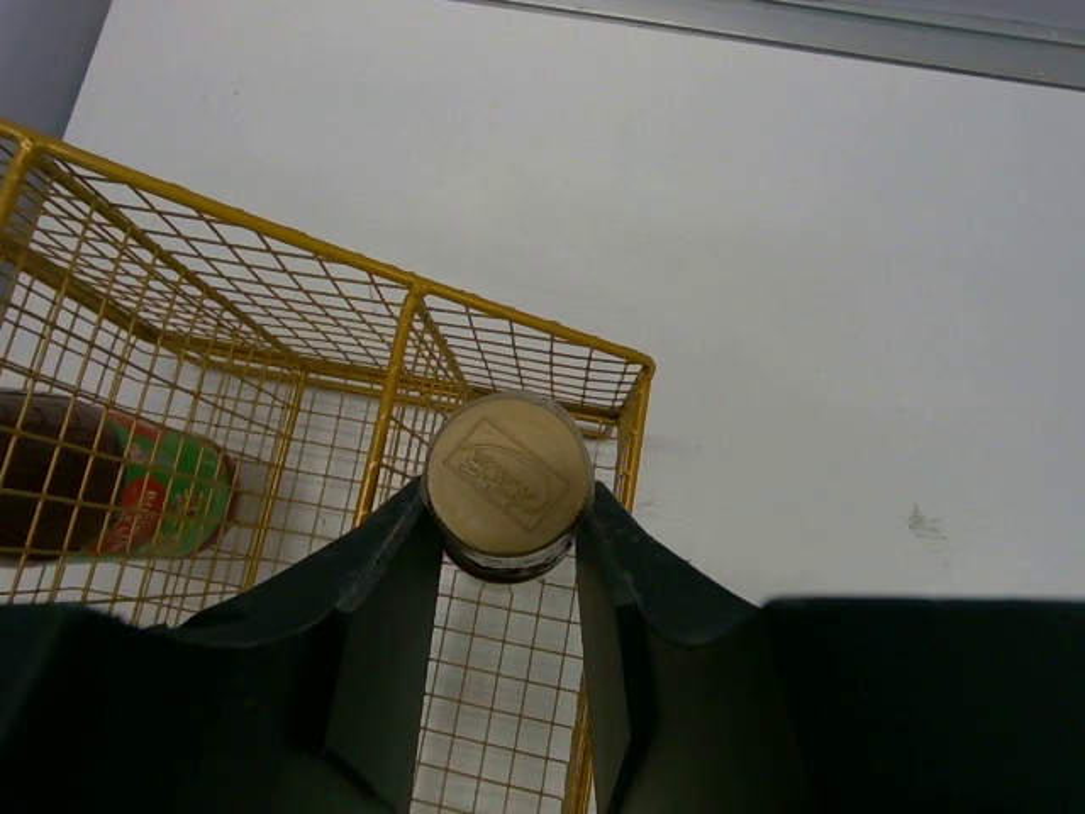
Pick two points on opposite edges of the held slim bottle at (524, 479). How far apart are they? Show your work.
Actual size ≈ 3.0 cm
Edge pixels: (434, 517), (588, 454)
Size in pixels = sqrt((588 - 434)^2 + (517 - 454)^2) = 166 px
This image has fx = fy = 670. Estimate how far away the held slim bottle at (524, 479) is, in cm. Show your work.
Depth = focal length * actual size / size in pixels = 670 * 3.0 / 166 = 12.1 cm
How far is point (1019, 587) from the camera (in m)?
0.31
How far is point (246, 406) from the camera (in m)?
0.33
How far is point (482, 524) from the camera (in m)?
0.12
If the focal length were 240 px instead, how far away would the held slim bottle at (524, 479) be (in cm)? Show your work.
Depth = focal length * actual size / size in pixels = 240 * 3.0 / 166 = 4.3 cm
